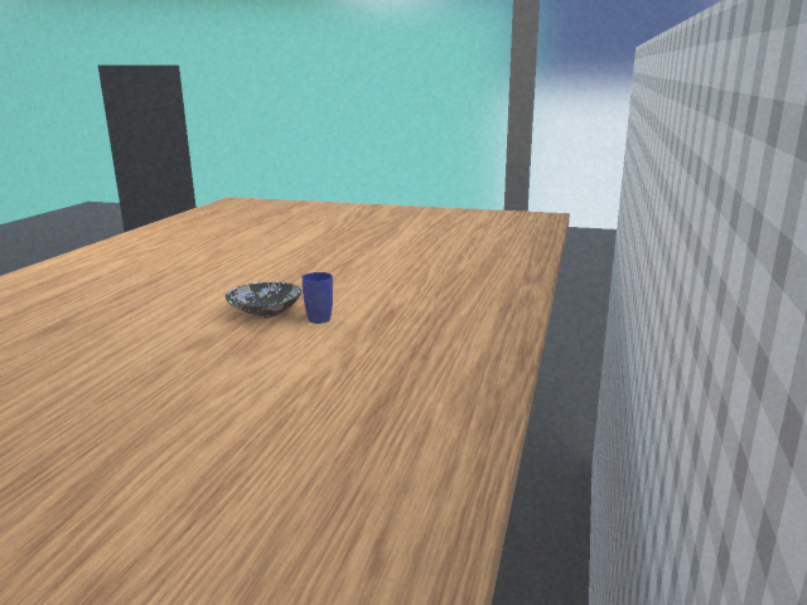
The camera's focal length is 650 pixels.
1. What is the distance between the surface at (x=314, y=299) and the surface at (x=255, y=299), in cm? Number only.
15.9
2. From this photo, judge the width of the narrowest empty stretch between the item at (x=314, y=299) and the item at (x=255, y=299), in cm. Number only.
1.7
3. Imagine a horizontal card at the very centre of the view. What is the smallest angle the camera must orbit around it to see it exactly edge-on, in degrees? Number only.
20
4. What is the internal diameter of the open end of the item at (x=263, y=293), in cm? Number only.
12.2
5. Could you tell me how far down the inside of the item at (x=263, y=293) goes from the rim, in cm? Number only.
3.3
